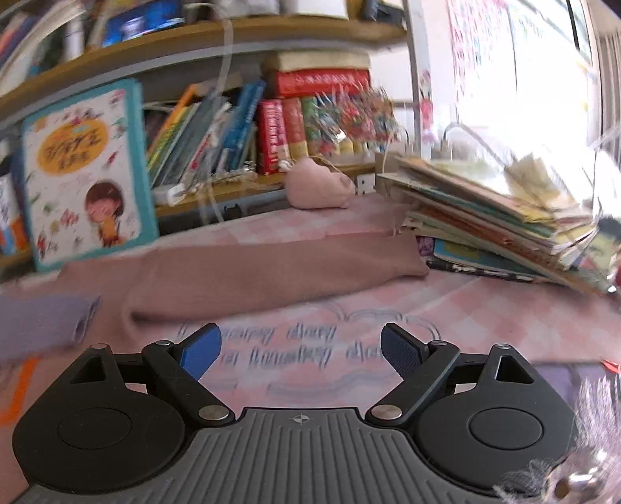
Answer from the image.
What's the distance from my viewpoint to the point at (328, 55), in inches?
About 19.2 in.
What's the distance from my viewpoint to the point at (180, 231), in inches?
About 18.4 in.
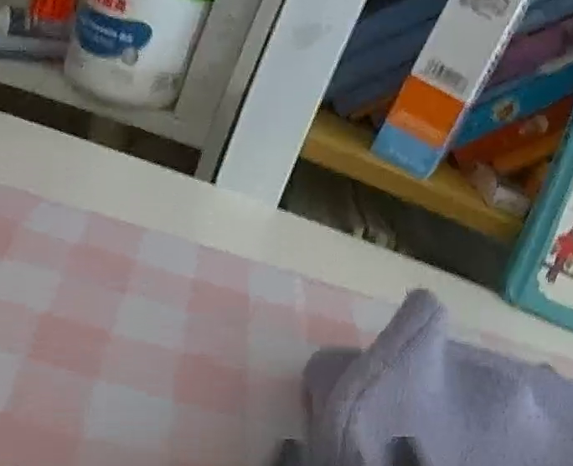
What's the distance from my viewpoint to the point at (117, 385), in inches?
About 7.8 in.
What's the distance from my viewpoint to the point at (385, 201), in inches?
About 18.1 in.
